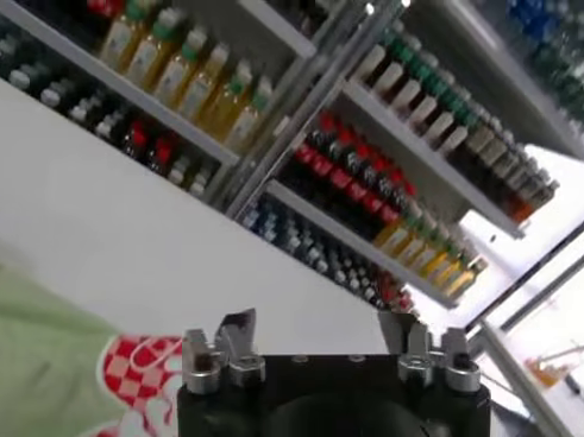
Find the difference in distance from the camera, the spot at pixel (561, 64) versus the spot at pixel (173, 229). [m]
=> 0.682
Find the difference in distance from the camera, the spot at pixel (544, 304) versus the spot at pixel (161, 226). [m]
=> 1.976
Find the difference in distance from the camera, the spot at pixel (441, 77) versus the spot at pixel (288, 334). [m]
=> 0.650
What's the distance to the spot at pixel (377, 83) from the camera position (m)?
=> 1.111
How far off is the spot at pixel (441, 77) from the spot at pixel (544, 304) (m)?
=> 2.023
